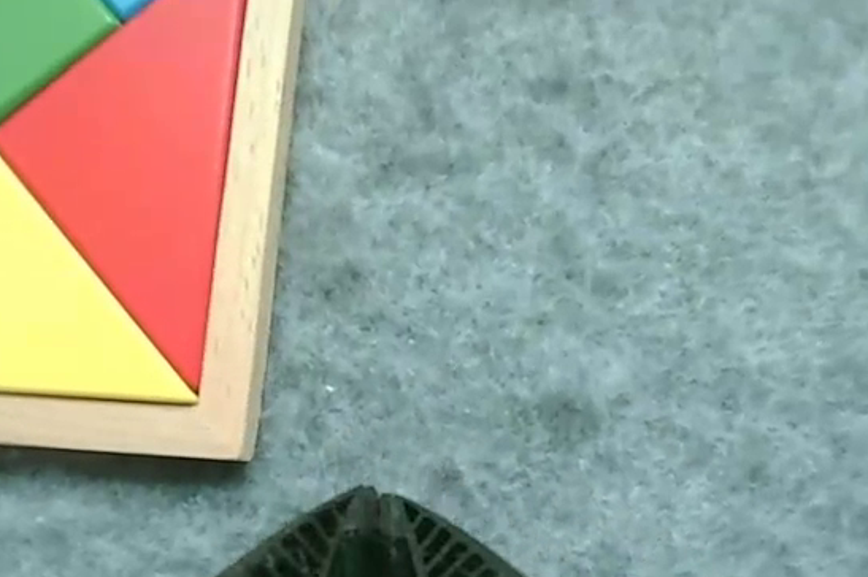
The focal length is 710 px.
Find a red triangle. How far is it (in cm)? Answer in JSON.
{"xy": [119, 146], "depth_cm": 14.1}
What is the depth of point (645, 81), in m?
0.15
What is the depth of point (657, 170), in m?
0.14
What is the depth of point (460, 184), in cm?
14.7
